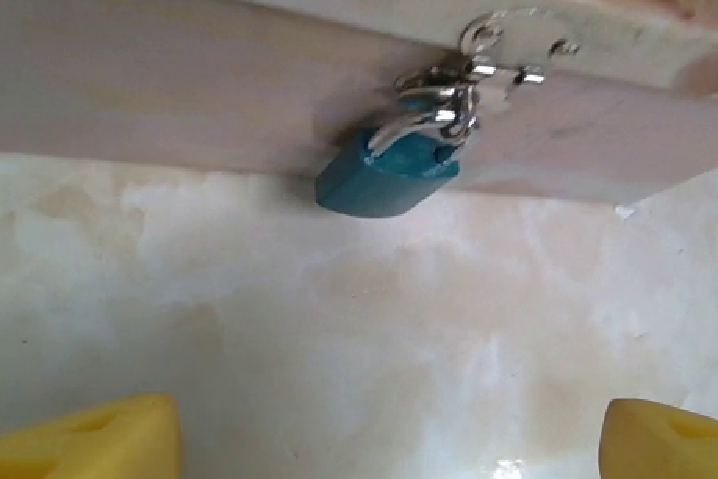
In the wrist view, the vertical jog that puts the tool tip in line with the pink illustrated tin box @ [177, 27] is 2.2 inches up.
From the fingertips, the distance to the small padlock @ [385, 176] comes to 2.1 inches.
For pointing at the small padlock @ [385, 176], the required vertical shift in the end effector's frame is up.
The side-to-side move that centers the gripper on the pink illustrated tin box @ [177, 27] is 1.3 inches to the left.
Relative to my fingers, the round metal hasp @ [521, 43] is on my right.
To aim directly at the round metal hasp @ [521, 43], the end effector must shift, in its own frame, up.
